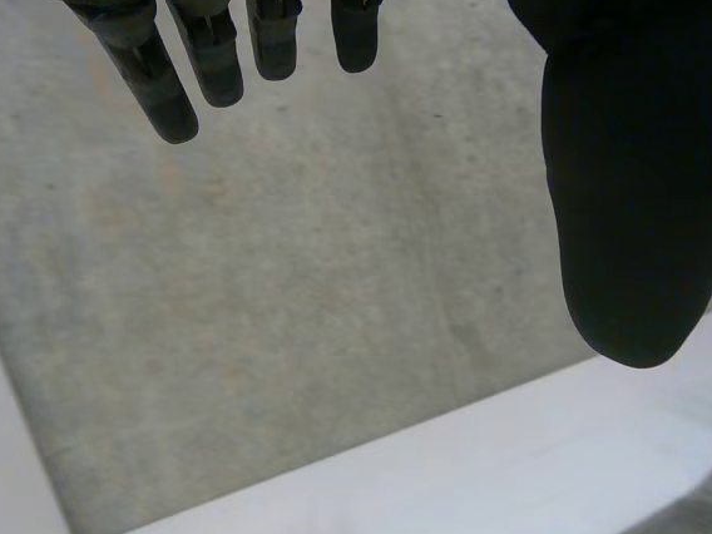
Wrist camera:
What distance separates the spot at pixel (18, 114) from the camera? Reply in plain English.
The spot at pixel (18, 114) sits 622mm from the camera.
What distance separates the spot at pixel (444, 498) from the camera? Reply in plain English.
The spot at pixel (444, 498) sits 546mm from the camera.
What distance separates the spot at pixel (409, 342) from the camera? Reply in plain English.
The spot at pixel (409, 342) sits 722mm from the camera.
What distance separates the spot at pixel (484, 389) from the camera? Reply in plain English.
The spot at pixel (484, 389) sits 746mm from the camera.
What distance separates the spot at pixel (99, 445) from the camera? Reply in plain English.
The spot at pixel (99, 445) sits 670mm from the camera.
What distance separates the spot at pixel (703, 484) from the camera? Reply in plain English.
The spot at pixel (703, 484) sits 434mm from the camera.
